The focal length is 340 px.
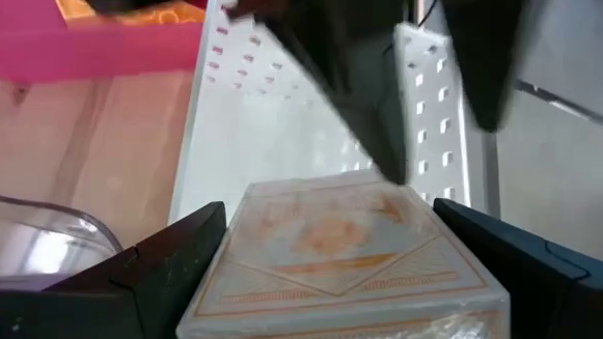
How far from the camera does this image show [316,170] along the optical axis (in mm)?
270

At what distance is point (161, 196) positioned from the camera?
0.780ft

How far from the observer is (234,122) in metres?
0.257

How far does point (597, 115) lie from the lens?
204.4 centimetres

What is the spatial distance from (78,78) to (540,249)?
0.268 meters

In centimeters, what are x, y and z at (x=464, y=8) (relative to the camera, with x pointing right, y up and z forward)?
(6.5, 6.4, 13.2)

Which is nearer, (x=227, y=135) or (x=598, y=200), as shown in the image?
(x=227, y=135)

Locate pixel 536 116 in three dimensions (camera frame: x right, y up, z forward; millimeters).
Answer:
(1332, 300, 1884)

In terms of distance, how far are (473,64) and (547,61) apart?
8.007 feet

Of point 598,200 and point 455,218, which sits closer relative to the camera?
point 455,218

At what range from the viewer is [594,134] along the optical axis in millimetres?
2025

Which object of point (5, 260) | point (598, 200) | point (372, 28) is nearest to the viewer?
point (372, 28)

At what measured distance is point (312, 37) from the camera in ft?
0.352

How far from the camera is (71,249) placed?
0.211 meters

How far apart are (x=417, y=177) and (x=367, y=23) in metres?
0.143

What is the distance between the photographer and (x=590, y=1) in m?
2.397

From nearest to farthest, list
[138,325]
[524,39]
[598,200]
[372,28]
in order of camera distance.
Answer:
[138,325]
[372,28]
[524,39]
[598,200]

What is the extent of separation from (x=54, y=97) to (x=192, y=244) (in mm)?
215

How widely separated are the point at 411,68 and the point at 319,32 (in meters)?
0.137

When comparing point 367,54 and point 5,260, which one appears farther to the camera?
point 5,260

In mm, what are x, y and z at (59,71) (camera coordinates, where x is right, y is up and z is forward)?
(-155, 63, 215)

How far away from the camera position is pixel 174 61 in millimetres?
232

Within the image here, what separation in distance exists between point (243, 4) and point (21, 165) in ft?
0.660
